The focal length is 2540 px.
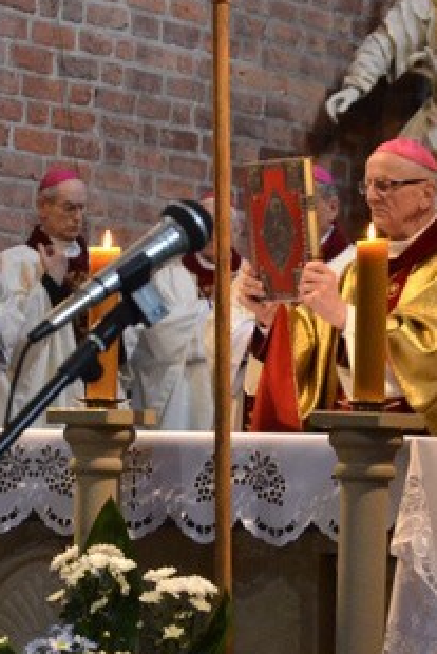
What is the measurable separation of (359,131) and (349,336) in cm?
583

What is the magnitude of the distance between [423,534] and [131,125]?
19.5ft

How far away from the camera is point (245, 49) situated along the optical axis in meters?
11.6

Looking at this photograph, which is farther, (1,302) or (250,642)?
(1,302)

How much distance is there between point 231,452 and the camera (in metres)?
5.44

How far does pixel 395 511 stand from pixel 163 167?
5.91 meters

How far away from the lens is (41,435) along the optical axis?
5.88m

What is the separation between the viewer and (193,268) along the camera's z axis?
34.4ft

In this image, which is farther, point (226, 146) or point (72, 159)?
point (72, 159)

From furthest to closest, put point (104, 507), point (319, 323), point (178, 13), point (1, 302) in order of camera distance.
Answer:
point (178, 13)
point (1, 302)
point (319, 323)
point (104, 507)

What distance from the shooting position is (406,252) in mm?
6564

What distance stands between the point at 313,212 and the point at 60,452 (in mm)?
821

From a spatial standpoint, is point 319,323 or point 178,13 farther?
point 178,13

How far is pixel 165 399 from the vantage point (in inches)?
404

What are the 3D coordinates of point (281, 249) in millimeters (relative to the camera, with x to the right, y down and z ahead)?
(151, -184, 6063)

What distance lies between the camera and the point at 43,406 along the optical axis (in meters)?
3.31

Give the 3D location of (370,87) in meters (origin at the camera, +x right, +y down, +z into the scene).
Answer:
(0.71, -1.12, 11.83)

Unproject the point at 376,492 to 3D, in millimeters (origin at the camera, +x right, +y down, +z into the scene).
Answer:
(323, 338, 5174)

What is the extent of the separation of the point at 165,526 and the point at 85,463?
13.4 inches

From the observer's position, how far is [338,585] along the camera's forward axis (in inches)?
205

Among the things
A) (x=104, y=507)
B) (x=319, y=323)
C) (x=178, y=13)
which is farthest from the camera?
(x=178, y=13)

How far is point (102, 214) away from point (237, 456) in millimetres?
5383

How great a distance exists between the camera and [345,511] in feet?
17.0
